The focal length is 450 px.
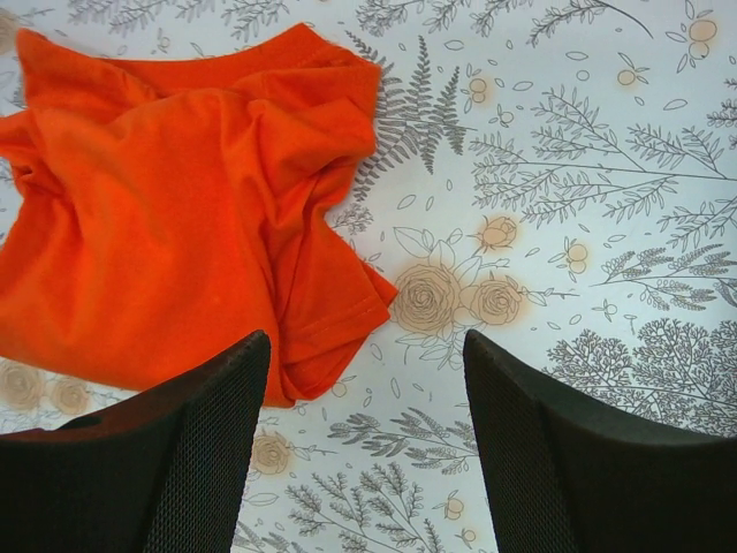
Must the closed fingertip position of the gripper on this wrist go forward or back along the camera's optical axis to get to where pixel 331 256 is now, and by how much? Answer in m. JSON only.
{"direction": "forward", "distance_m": 0.098}

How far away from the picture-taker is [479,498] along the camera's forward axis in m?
0.270

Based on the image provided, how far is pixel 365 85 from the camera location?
0.798 ft

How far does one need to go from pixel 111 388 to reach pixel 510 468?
0.293 meters

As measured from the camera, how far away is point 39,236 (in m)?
0.255

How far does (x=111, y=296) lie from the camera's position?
0.240 metres

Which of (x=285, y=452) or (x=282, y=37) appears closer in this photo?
(x=282, y=37)

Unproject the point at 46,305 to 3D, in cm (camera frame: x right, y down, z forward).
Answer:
(-17.7, 1.3, 24.6)

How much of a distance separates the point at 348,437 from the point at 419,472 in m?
0.048

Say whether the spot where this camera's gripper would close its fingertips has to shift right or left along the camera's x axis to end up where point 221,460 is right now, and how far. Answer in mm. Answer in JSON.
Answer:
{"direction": "left", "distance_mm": 32}

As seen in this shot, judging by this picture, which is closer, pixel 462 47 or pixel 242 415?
pixel 242 415

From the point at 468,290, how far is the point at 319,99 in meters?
0.135

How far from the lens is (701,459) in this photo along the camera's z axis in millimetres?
44

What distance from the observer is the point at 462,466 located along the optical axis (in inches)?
10.64

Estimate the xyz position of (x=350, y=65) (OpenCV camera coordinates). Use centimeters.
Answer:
(-1.0, -12.0, 24.9)

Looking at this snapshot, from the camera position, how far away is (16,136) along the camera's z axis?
9.99 inches

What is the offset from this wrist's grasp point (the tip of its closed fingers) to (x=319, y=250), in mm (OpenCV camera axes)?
(-25, -36, 97)

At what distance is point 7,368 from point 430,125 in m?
0.333

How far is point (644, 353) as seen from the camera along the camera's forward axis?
0.819ft

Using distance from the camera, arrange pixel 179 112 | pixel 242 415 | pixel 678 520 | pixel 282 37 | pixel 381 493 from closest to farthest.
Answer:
1. pixel 678 520
2. pixel 242 415
3. pixel 179 112
4. pixel 282 37
5. pixel 381 493

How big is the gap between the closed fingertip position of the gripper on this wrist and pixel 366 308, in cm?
10.5

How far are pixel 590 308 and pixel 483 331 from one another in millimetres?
60

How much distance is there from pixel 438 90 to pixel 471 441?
0.206 m

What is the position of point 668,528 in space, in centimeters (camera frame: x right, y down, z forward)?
(3.5, 2.9, 5.2)

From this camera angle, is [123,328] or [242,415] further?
[123,328]

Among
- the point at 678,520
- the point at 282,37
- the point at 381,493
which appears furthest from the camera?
the point at 381,493

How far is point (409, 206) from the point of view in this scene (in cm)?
26.5
